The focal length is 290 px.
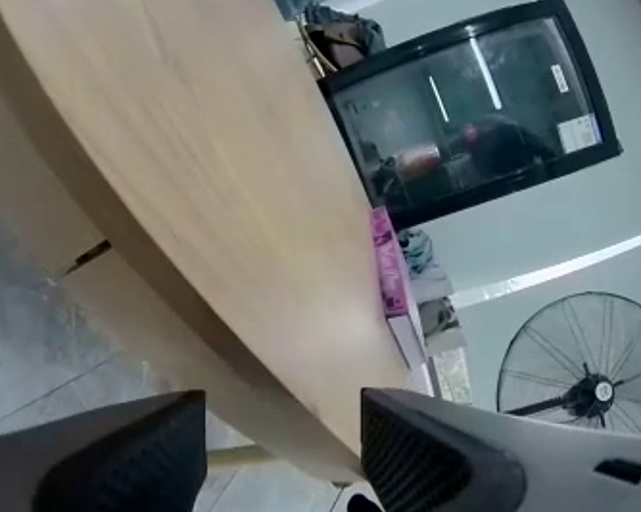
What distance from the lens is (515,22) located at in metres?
0.467

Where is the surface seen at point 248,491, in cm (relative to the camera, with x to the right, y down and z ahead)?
(-17.0, 60.7, 60.9)

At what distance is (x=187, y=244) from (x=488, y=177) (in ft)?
2.187

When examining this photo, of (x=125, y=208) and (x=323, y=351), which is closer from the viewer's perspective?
(x=125, y=208)

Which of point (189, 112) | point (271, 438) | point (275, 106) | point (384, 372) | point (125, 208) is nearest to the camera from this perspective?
point (125, 208)

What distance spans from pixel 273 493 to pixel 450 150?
3.287 ft

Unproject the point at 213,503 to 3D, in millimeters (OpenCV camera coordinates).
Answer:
(-221, 553, 501)

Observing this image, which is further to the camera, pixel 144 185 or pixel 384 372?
pixel 384 372

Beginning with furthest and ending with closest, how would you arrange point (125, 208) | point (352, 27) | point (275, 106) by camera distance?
point (352, 27)
point (275, 106)
point (125, 208)

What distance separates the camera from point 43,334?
13.17 inches

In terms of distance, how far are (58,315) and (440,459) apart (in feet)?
1.824

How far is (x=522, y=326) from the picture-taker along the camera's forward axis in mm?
1019

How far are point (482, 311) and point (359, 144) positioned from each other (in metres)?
1.394

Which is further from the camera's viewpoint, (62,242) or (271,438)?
(271,438)

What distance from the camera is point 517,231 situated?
1.464m

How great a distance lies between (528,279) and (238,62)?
1835 millimetres

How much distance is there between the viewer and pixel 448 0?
125.7 centimetres

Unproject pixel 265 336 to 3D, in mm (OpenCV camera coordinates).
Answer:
(-21, 31, 107)

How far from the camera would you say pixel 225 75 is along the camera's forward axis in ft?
0.452

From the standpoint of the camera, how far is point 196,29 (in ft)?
0.395

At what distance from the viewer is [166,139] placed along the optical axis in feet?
0.270

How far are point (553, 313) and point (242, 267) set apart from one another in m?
1.278

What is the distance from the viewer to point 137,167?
0.069 meters
